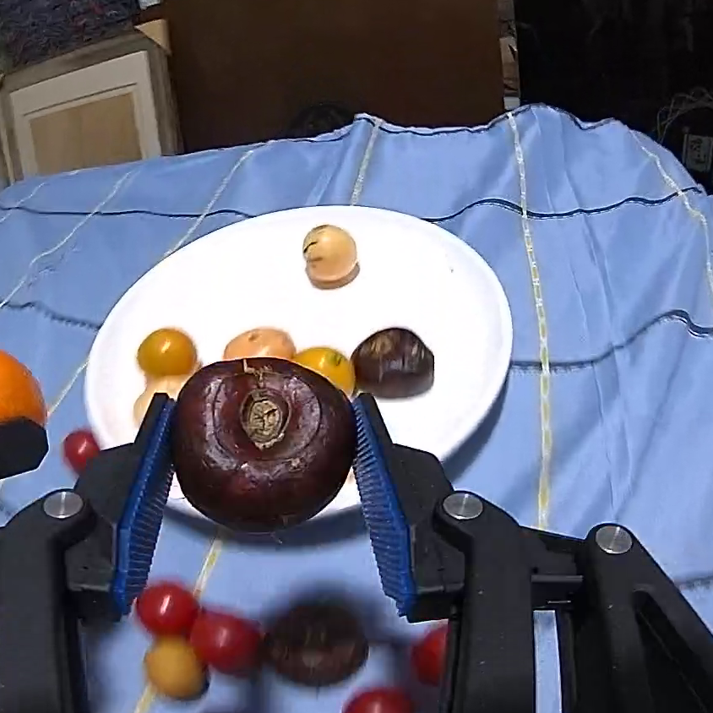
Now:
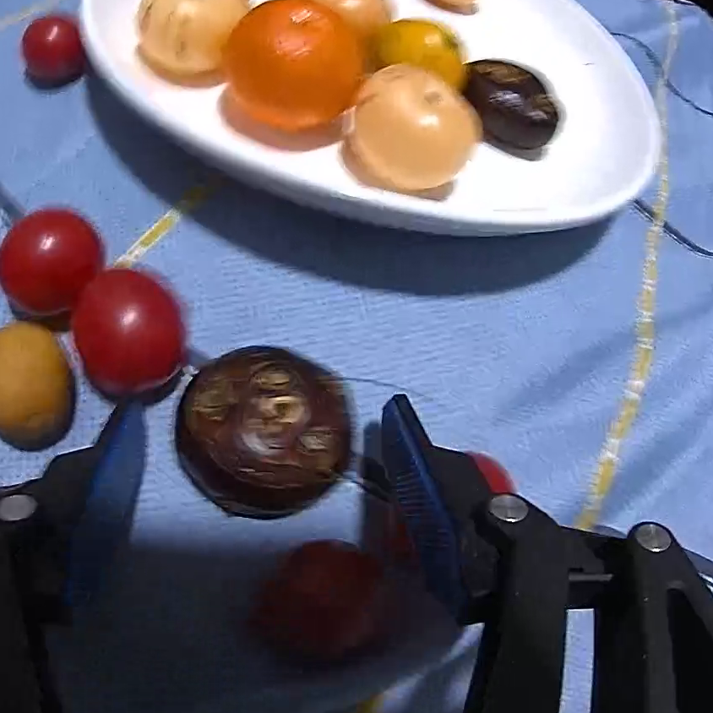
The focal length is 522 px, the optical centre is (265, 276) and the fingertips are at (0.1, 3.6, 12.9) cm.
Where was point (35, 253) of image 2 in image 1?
[160, 614]
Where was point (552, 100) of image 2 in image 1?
[422, 345]
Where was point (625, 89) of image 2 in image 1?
[482, 279]
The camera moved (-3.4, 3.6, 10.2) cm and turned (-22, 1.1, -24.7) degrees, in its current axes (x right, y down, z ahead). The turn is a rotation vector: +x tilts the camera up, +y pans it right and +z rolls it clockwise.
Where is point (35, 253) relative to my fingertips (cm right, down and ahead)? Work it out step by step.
Match in image 1: (160, 614)
Lens distortion: too large to triangulate
Estimated depth: about 12.4 cm
Right of the camera: about -5.9 cm
Down from the camera: about -0.6 cm
Offset = (right, down, depth) - fingertips = (-5.9, -0.6, 12.4) - (0.1, 3.6, 12.9) = (-6.0, -4.2, -0.5) cm
Would the fingertips close on that exact spot? no
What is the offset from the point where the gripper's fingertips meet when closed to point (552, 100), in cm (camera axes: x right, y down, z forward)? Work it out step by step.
Match in image 1: (422, 345)
Lens distortion: too large to triangulate
Estimated depth: about 17.4 cm
Right of the camera: about 11.3 cm
Down from the camera: about -6.9 cm
Offset = (right, down, depth) - fingertips = (11.3, -6.9, 17.4) - (0.1, 3.6, 12.9) = (11.2, -10.5, 4.5) cm
Would the fingertips close on that exact spot? no
